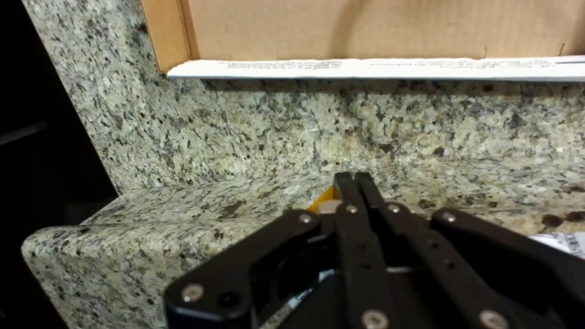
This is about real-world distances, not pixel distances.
How far do you reckon pixel x=413, y=157 is from pixel x=280, y=165? Tell me briefly. I get 122 mm.
depth check: pixel x=63, y=240 vs pixel x=279, y=304, which is farther
Tell me briefly. Pixel x=63, y=240 is farther.
Pixel x=234, y=165 and pixel x=364, y=84: which one is nearer to the camera? Tell me briefly. Pixel x=364, y=84 sits closer.
Who's farther from the camera here, pixel x=181, y=117 or pixel x=413, y=157? Tell me briefly. Pixel x=181, y=117 is further.
